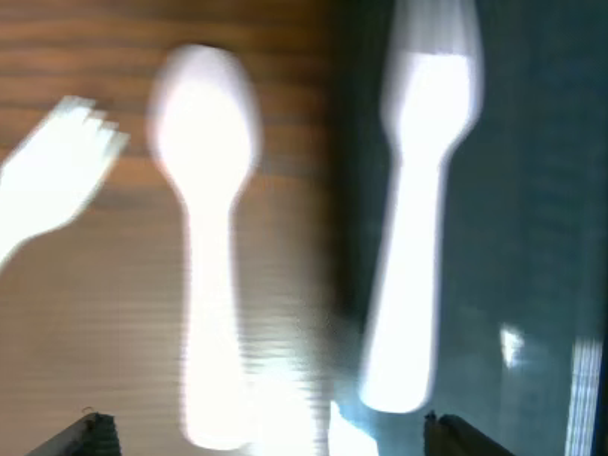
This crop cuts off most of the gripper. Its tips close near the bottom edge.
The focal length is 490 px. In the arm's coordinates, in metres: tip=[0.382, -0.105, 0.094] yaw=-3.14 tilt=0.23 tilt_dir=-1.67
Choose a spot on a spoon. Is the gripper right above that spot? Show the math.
Spoon: at (204, 124)
Where the gripper would land: (256, 295)
Error right in the image: about -0.019 m
Error up in the image: about 0.066 m
Image right, in the arm's axes = (cos(yaw), sin(yaw)) = (cos(-3.14), sin(-3.14)) = (-1.000, -0.002)
Image up, in the arm's axes = (-sin(yaw), cos(yaw)) = (0.002, -1.000)
Move = error right * image right + error up * image up = -0.019 * (-1.000, -0.002) + 0.066 * (0.002, -1.000) = (0.019, -0.066) m
Goal = tip + move = (0.382, -0.105) + (0.019, -0.066) = (0.401, -0.171) m
Distance to move = sqrt(0.019^2 + (-0.066)^2) = 0.069 m
Lined up (within 0.02 m)? 0.069 >= 0.02, so no
